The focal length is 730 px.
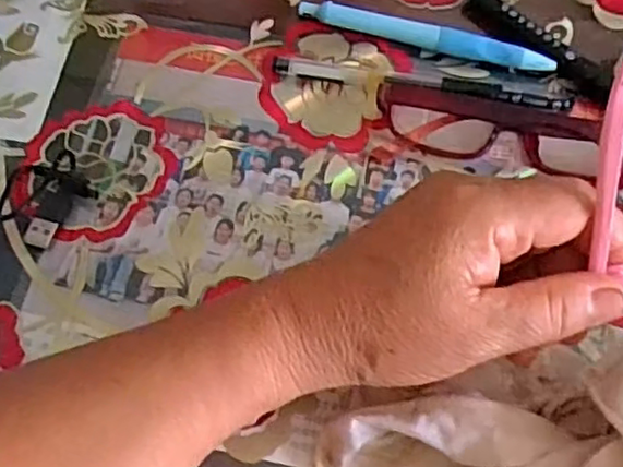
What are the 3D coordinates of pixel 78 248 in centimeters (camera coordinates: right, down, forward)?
(-10.5, 0.7, 32.1)

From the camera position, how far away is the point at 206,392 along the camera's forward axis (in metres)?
0.236

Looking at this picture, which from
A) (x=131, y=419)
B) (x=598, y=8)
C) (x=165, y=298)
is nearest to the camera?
(x=131, y=419)

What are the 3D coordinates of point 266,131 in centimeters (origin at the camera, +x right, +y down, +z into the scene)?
(-2.2, -5.0, 35.4)

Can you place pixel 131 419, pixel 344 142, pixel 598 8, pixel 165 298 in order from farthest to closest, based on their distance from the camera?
pixel 598 8
pixel 344 142
pixel 165 298
pixel 131 419

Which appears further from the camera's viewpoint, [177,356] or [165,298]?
[165,298]

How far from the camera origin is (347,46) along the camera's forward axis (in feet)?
1.236

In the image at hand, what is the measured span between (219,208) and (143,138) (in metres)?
0.054

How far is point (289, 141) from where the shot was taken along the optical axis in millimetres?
352

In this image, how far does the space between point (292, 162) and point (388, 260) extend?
0.122 meters

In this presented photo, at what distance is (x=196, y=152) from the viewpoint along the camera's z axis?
0.345 m

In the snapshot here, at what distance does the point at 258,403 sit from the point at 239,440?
5.4cm

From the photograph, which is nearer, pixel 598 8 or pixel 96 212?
pixel 96 212

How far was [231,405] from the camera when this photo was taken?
0.788 feet

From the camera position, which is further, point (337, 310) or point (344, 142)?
point (344, 142)

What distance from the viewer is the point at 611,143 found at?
0.224 m

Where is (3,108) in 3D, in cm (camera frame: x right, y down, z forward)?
(-15.1, -6.1, 34.8)

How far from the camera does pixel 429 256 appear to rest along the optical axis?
0.233 m

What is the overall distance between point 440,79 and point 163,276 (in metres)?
0.167

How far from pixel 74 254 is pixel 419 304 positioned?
0.165 m

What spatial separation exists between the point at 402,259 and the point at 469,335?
0.104 ft

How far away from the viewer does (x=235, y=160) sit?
1.134 feet

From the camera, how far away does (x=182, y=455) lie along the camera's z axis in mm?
241
